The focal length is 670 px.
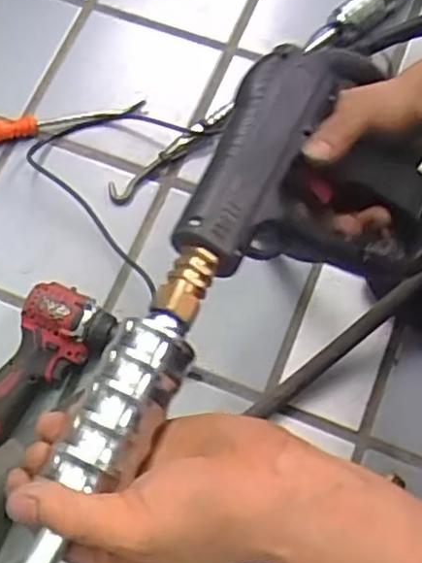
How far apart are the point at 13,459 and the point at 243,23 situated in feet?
2.15

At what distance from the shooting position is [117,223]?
2.706 feet

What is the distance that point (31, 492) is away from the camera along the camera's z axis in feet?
0.96

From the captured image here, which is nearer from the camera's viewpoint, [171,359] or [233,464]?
[233,464]

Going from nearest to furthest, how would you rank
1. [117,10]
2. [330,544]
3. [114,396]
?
[330,544] < [114,396] < [117,10]

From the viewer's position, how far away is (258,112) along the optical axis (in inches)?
16.45

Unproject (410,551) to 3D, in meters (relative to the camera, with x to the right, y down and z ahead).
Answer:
(0.087, 0.118, 0.290)

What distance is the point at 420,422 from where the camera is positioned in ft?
2.36

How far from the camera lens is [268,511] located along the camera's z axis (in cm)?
28.2

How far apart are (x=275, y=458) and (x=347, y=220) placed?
189 mm

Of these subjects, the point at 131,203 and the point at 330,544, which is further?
the point at 131,203

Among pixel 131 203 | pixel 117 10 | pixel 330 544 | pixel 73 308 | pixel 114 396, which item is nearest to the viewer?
pixel 330 544

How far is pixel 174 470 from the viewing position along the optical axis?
0.965ft

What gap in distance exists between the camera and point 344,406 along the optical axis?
2.439ft

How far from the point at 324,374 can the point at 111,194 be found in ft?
1.12

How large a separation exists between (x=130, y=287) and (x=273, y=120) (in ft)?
1.34

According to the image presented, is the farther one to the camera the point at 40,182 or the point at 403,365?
the point at 40,182

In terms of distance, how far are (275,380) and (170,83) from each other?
431 millimetres

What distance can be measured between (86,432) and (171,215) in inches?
20.50

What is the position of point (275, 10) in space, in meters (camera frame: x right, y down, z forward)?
(0.086, -0.360, 0.891)

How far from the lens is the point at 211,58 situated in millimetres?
926

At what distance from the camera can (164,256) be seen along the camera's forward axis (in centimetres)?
79.6

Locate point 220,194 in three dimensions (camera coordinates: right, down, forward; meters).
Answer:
(0.006, -0.051, 0.394)
